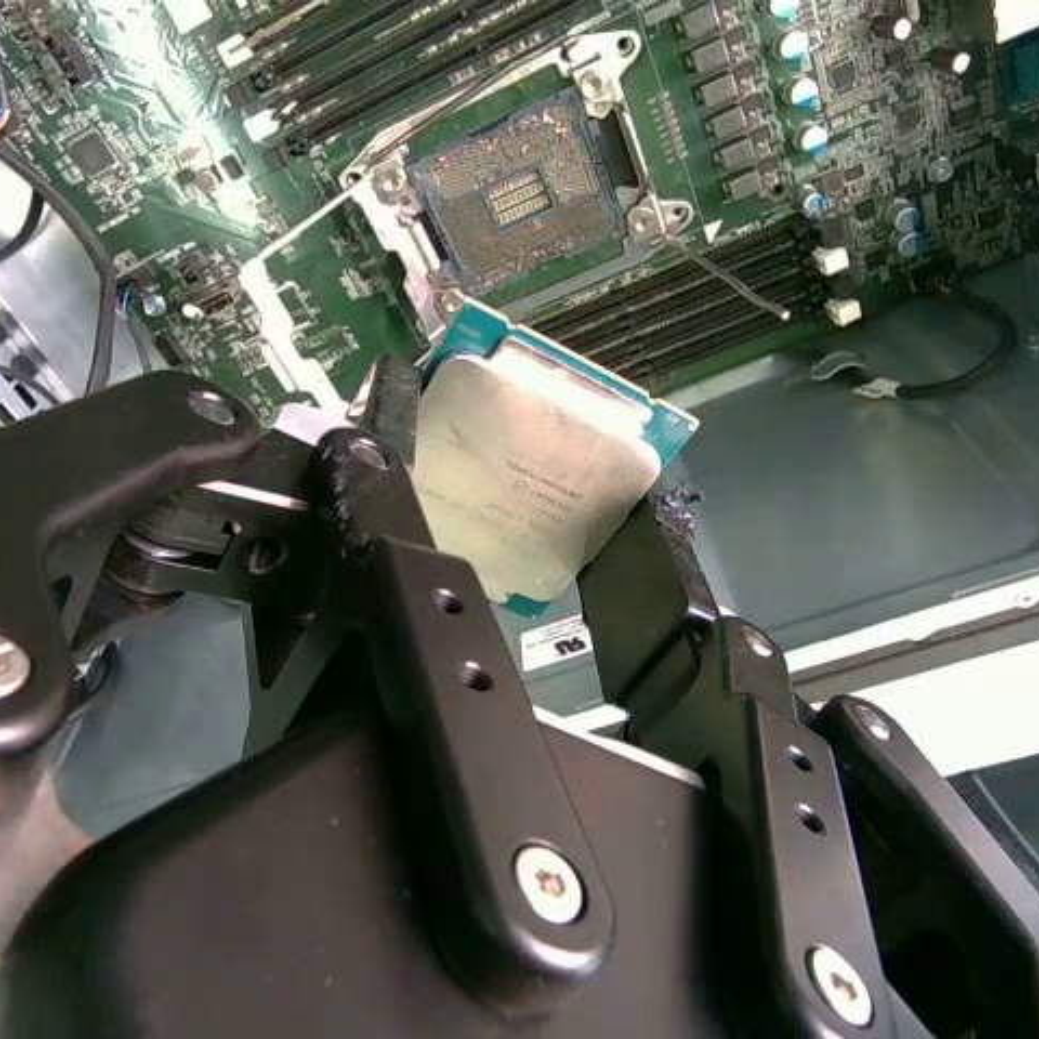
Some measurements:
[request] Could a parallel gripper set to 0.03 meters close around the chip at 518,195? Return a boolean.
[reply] False
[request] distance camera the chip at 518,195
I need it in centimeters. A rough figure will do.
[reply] Close to 28 centimeters.
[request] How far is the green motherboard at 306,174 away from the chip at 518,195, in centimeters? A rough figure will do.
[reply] Looks like 7 centimeters.
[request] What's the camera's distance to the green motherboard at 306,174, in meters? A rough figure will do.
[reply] About 0.28 meters.
